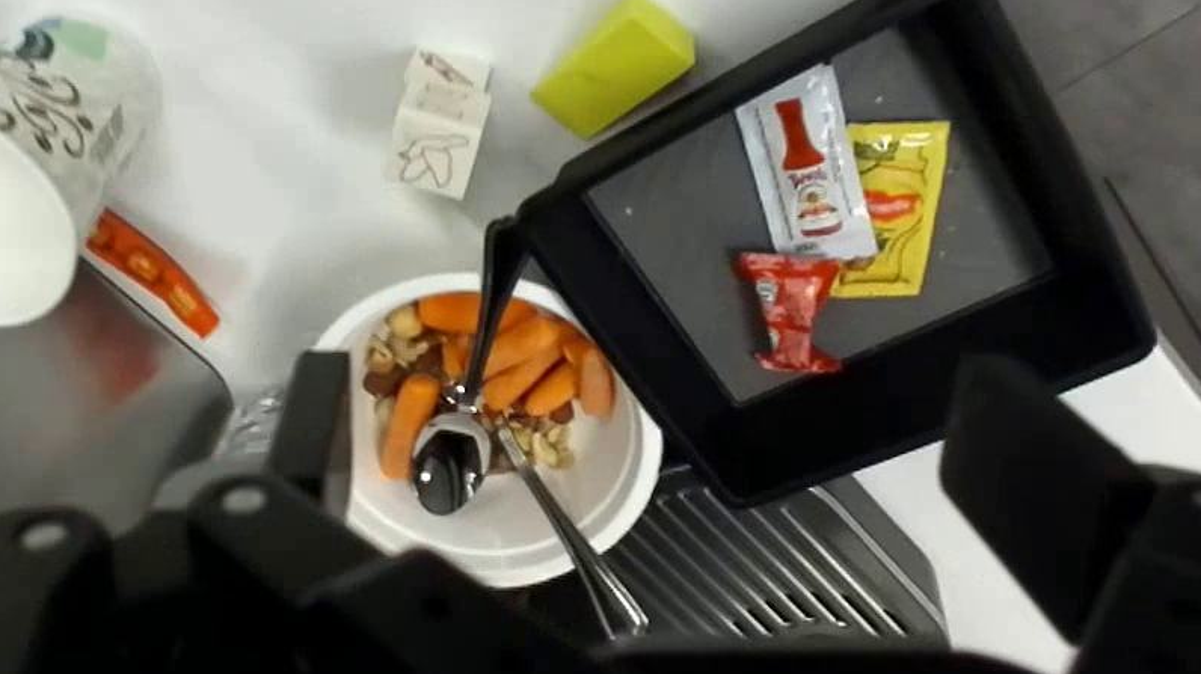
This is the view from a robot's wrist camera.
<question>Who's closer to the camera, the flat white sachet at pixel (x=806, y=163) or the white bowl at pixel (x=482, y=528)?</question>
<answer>The flat white sachet</answer>
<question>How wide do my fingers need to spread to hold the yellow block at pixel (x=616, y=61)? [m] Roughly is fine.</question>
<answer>About 0.03 m</answer>
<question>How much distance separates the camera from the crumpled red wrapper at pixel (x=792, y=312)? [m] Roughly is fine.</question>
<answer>About 0.44 m</answer>
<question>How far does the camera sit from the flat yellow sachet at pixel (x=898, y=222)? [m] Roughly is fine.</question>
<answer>About 0.42 m</answer>
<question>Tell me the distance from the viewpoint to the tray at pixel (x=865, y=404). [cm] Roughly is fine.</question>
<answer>About 45 cm</answer>
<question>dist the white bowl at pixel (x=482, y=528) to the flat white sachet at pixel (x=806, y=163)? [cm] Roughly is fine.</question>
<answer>About 22 cm</answer>
